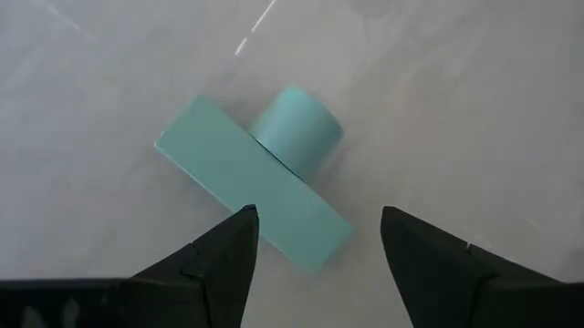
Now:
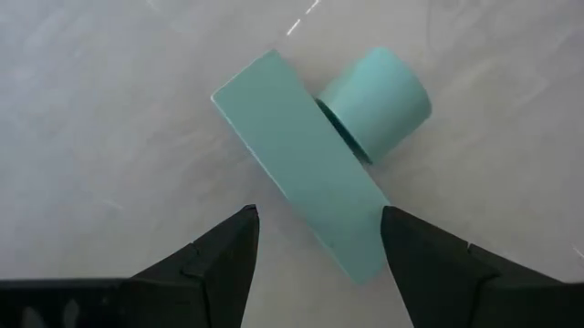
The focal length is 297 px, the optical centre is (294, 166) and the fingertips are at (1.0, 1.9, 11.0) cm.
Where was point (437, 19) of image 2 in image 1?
[370, 30]
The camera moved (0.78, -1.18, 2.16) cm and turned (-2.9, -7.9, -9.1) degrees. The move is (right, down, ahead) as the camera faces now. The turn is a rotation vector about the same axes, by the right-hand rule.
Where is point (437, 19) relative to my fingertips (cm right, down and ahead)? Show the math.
Same point in image 1: (370, 30)
Lens distortion: small
Corrected for the turn = (370, 30) rotated by (2.9, 7.9, 9.1) degrees = (442, 22)
Disparity in x = 442 − 437 = 5 px, too small to triangulate
Depth by eye ≈ 11.2 cm
Right of the camera = (x − centre x) × depth ÷ focal length = (437 − 294) × 11.2 ÷ 297 = 5.4 cm
Down from the camera = (y − centre y) × depth ÷ focal length = (19 − 166) × 11.2 ÷ 297 = -5.5 cm
From the fingertips = (right, down, depth) − fingertips = (5.4, -5.5, 11.2) − (1.0, 1.9, 11.0) = (4.4, -7.4, 0.2) cm
Between the fingers? no
